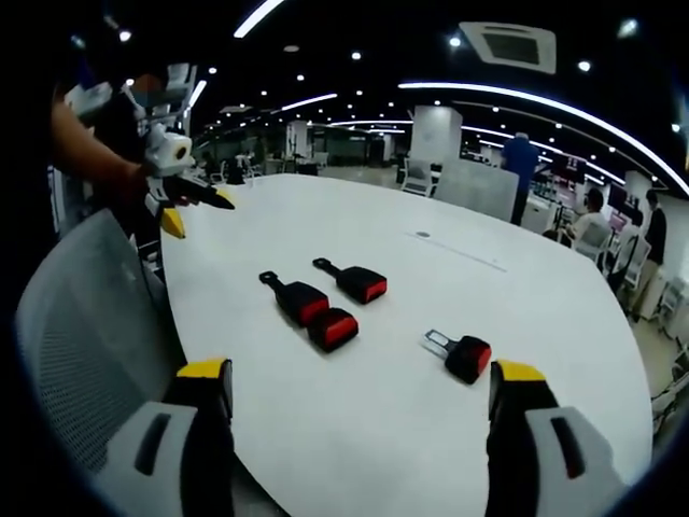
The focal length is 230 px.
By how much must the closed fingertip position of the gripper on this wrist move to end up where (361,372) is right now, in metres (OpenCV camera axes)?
(0.006, 0.052, 0.097)

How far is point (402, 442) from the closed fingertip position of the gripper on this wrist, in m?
0.105

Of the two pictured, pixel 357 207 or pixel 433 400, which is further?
pixel 357 207

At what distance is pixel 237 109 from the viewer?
4.428 m

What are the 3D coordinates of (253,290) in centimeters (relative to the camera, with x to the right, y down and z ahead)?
(-15.5, 4.1, 33.6)

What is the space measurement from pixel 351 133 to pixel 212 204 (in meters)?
6.206

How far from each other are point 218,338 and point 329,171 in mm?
5644

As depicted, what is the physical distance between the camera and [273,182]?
4.362ft

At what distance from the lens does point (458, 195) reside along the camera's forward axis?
105.1cm

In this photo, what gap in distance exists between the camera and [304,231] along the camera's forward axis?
576mm

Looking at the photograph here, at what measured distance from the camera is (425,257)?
1.585 ft

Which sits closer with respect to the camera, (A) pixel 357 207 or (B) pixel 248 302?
(B) pixel 248 302

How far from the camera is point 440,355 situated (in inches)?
9.58

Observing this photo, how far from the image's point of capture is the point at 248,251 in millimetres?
454

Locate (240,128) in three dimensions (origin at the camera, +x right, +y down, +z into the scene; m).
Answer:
(-3.082, -3.770, 4.947)

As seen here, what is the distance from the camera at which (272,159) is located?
201.65 inches

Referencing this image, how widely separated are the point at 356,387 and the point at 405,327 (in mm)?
112

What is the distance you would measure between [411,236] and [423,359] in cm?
40.5

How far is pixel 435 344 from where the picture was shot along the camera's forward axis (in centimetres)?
26.3

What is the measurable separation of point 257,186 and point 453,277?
1184mm

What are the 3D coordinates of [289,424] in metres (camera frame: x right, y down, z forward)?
(-0.056, 0.143, 0.161)

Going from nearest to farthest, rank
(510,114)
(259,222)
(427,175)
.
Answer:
1. (259,222)
2. (427,175)
3. (510,114)

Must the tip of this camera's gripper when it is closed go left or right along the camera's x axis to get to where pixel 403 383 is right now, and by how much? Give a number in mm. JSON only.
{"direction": "right", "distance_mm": 50}

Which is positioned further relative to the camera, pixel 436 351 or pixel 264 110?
pixel 264 110

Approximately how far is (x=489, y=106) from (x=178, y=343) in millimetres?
5872

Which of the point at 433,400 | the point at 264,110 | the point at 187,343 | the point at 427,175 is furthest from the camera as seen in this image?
the point at 264,110

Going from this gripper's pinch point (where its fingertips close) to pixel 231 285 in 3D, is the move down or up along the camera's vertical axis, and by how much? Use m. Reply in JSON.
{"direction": "up", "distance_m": 0.026}
